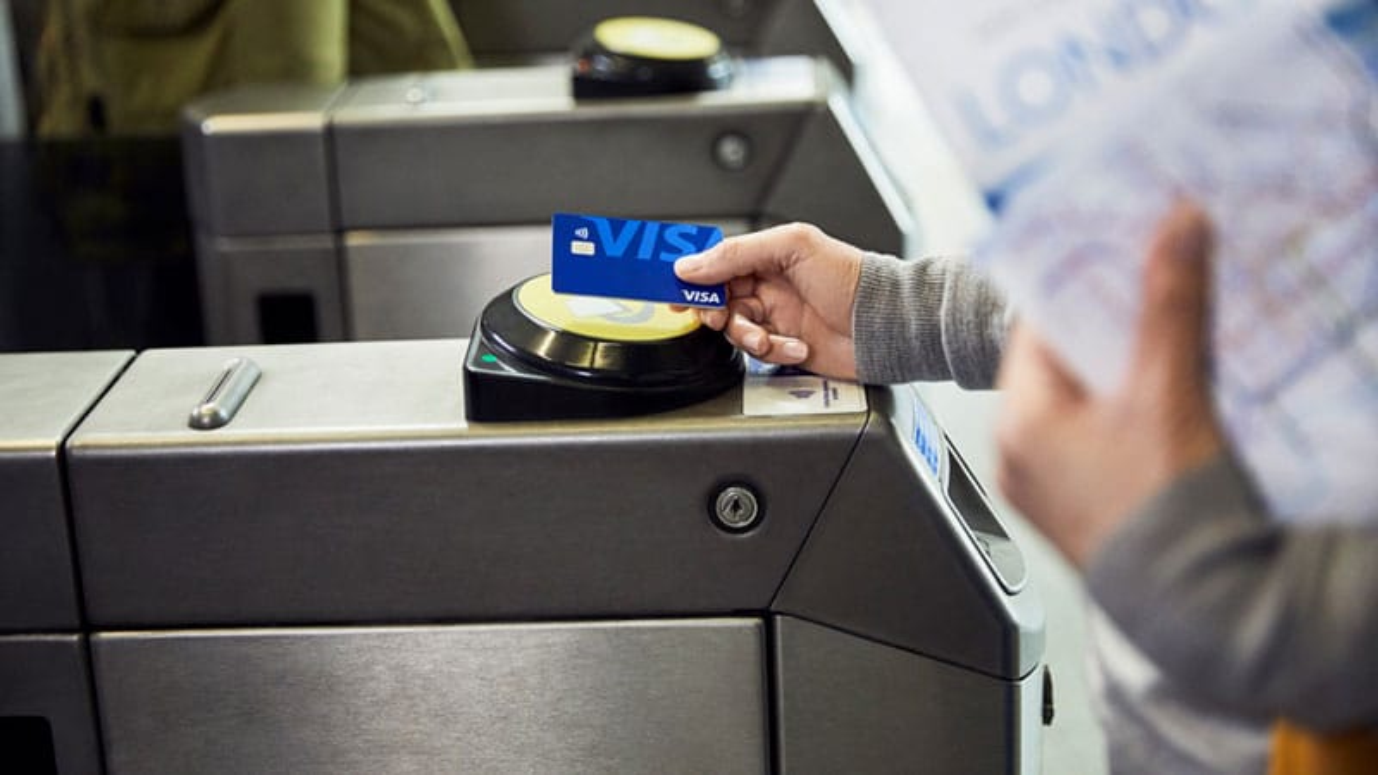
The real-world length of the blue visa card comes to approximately nine centimetres.
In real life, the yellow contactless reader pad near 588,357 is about thirteen centimetres long.
